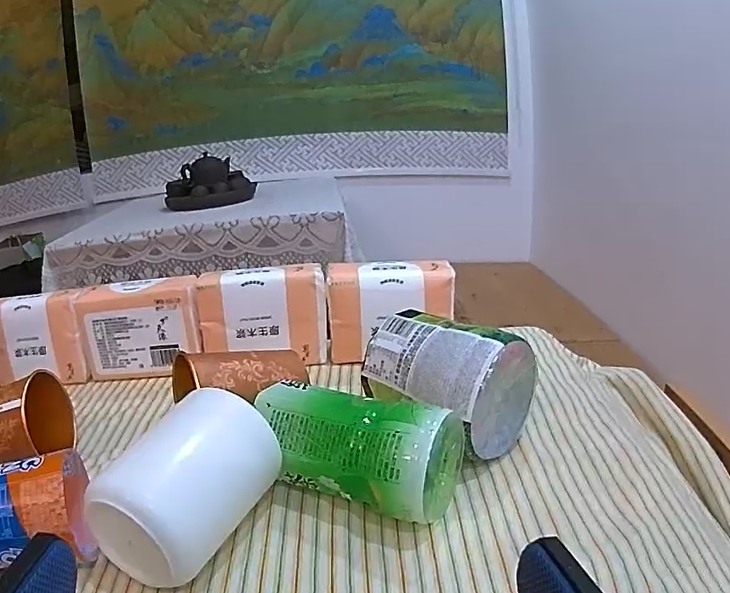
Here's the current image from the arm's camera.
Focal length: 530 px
extra depth of the spot at pixel (x=33, y=185) over the green bottle at (x=365, y=447): 1.4 m.
estimated depth of the white cup at (x=184, y=486): 0.2 m.
the spot at pixel (x=185, y=82) vs the spot at pixel (x=516, y=264) closest: The spot at pixel (x=185, y=82).
the spot at pixel (x=500, y=142) or the spot at pixel (x=655, y=554) in front: The spot at pixel (x=655, y=554).
